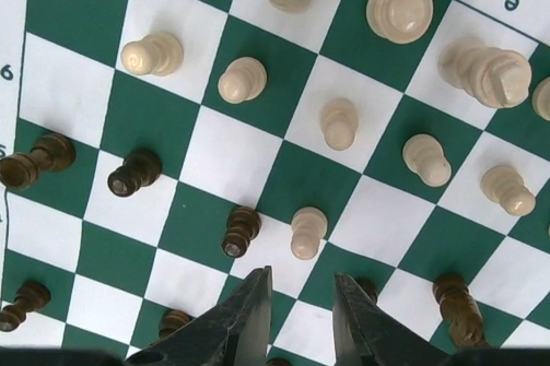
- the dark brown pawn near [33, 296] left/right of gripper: left
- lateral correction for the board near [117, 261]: left
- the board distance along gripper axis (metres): 0.045
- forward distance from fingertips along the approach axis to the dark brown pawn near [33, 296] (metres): 0.033
